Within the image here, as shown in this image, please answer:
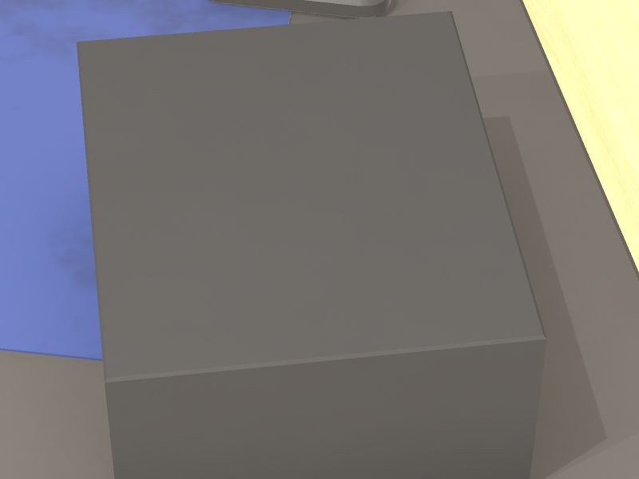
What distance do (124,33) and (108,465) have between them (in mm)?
188

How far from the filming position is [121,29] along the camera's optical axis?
703 millimetres

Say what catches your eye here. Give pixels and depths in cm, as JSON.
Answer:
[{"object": "box", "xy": [306, 257], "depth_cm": 54.0}]

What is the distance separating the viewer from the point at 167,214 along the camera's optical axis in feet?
1.81

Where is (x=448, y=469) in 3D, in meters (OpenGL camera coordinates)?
(0.035, -0.062, -0.553)

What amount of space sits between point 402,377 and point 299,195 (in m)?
0.06

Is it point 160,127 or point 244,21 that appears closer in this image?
point 160,127

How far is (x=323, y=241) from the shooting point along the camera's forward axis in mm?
544

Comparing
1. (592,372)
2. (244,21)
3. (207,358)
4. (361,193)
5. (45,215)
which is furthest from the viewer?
(244,21)

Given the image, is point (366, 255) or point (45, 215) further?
point (45, 215)

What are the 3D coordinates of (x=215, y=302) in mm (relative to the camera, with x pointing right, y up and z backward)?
(-27, -16, -528)

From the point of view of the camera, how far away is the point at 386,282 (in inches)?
21.02

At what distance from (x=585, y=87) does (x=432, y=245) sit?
1.60 meters

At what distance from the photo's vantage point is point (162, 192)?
557 millimetres

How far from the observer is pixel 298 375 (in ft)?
1.70

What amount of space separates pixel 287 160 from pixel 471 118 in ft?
0.18

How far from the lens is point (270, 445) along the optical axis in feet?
1.76

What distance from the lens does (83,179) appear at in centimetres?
65.0
